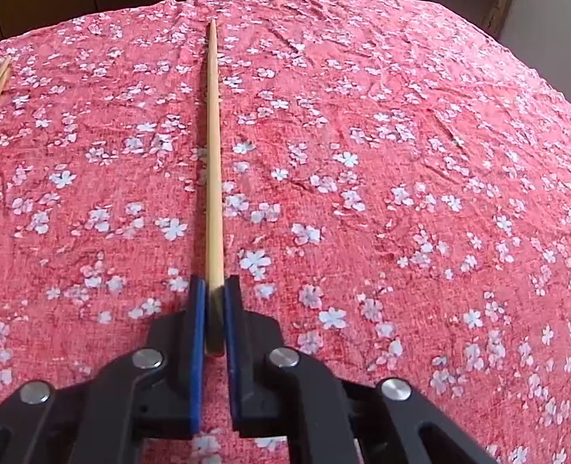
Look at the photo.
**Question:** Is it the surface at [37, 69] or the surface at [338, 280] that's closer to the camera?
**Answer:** surface at [338, 280]

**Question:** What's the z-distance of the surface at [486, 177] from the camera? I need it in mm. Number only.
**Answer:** 201

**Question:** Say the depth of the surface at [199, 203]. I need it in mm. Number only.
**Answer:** 153

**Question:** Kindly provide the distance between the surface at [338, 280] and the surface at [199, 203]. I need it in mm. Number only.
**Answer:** 67

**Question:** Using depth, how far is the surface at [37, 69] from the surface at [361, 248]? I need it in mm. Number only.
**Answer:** 248

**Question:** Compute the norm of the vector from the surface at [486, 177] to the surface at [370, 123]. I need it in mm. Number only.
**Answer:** 82

